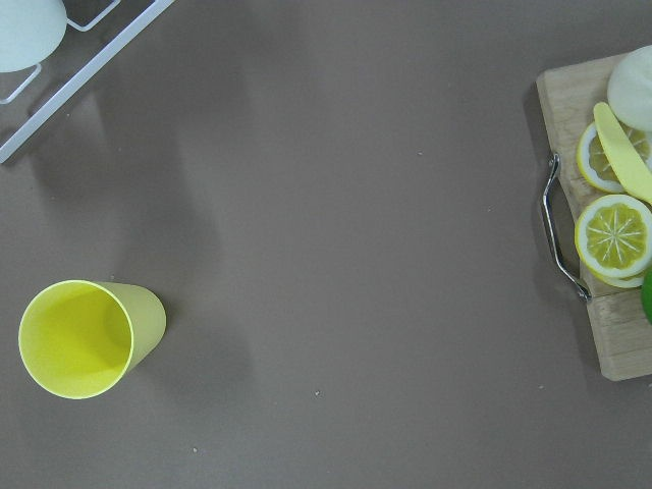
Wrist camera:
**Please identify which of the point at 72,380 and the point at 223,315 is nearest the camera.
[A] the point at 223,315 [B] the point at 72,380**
B

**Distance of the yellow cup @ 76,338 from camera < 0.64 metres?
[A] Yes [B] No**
A

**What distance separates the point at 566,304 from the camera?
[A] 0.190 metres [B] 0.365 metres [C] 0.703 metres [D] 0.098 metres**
B

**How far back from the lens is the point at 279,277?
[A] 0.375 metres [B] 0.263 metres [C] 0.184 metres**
A

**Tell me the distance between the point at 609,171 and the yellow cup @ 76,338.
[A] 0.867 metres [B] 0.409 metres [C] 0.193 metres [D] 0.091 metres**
B

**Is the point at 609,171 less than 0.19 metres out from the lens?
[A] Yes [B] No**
B

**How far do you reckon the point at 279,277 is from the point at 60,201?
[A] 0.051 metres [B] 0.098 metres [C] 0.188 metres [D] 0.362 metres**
C

